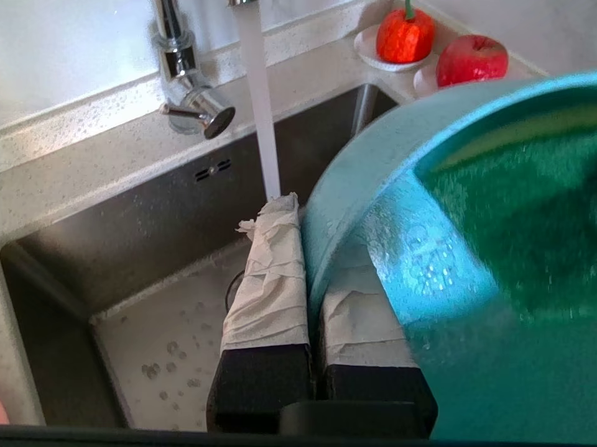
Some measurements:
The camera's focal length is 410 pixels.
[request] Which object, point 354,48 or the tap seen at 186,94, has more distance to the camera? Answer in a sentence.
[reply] Of point 354,48 and the tap seen at 186,94, the more remote from the camera is point 354,48.
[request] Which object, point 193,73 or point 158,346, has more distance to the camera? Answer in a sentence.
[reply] Of point 193,73 and point 158,346, the more remote from the camera is point 158,346.
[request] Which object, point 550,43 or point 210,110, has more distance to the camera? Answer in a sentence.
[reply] Of point 550,43 and point 210,110, the more remote from the camera is point 550,43.
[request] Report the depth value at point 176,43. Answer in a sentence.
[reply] From the look of it, point 176,43 is 39.7 centimetres from the camera.
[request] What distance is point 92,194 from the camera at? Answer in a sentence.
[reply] In this image, the depth of point 92,194 is roughly 42.7 centimetres.
